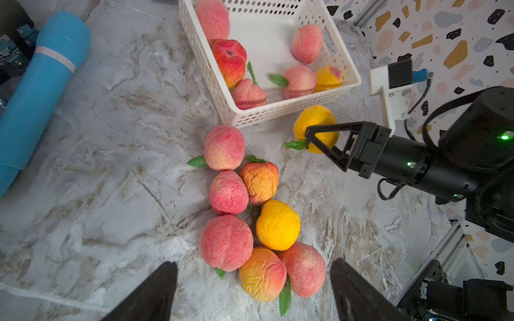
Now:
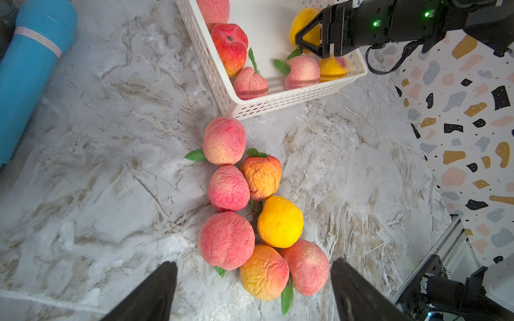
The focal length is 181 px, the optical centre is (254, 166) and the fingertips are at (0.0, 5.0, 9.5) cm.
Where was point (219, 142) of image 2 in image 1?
[219, 149]
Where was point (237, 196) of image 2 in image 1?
[236, 200]
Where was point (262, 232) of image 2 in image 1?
[260, 235]
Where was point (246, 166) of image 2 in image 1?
[245, 171]
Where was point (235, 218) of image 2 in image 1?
[234, 221]
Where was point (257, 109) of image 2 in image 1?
[256, 118]
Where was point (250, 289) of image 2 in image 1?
[248, 289]
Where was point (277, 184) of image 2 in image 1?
[275, 189]
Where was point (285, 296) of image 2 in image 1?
[283, 297]
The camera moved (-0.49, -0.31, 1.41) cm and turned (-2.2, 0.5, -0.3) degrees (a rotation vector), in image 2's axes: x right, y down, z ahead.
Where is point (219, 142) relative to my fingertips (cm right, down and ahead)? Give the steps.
In image 1: (219, 149)
Lens distortion: small
Without the rotation = (219, 149) rotated by (2.2, -0.5, 0.3) degrees = (217, 142)
Shift in x = 217 - 219 = -2 px, too small to triangulate
Estimated depth ≈ 24.2 cm
Right of the camera = (x - centre x) · depth / focal length = (219 - 254) · 24.2 / 181 = -4.7 cm
Down from the camera = (y - centre y) · depth / focal length = (142 - 166) · 24.2 / 181 = -3.2 cm
From the fingertips = (right, down, depth) - fingertips = (-4.7, -3.2, 24.2) - (0.0, 5.0, 9.5) = (-4.7, -8.2, 14.7) cm
Is that point where the fingertips would close? no
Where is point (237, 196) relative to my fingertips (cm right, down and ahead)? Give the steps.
In image 1: (236, 200)
Lens distortion: small
Without the rotation = (236, 200) rotated by (2.2, -0.5, 0.3) degrees = (234, 193)
Shift in x = 234 - 237 = -3 px, too small to triangulate
Estimated depth ≈ 23.7 cm
Right of the camera ≈ -2.2 cm
Down from the camera ≈ 3.6 cm
From the fingertips = (right, down, depth) - fingertips = (-2.2, 3.6, 23.7) - (0.0, 5.0, 9.5) = (-2.2, -1.4, 14.2) cm
Is that point where the fingertips would close? no
